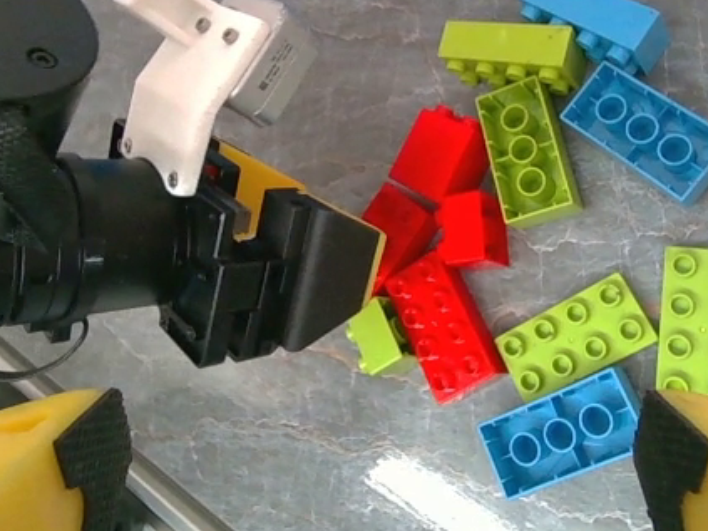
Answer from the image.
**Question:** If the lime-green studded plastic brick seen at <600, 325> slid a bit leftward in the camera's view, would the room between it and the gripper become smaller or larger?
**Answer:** Smaller.

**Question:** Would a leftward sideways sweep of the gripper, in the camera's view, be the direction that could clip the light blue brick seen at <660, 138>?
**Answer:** No.

